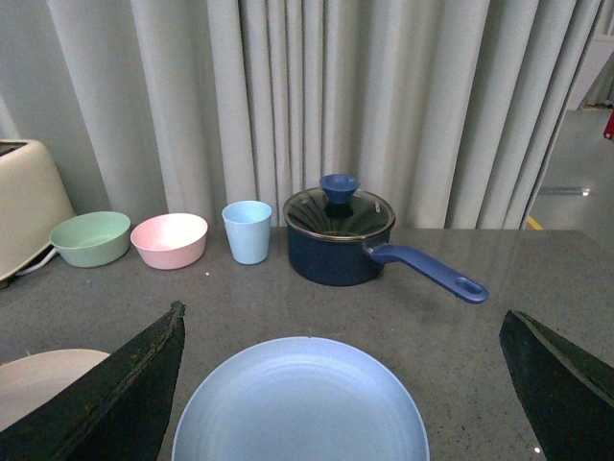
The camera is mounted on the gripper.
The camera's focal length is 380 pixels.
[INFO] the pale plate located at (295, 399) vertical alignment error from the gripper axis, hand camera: down by 11 in
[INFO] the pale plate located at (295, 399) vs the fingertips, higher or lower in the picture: lower
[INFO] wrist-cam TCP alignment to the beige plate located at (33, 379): left by 12 in, then down by 10 in
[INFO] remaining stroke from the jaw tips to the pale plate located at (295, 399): 7 in
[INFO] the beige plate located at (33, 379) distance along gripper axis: 8 in
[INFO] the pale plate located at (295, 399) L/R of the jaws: left
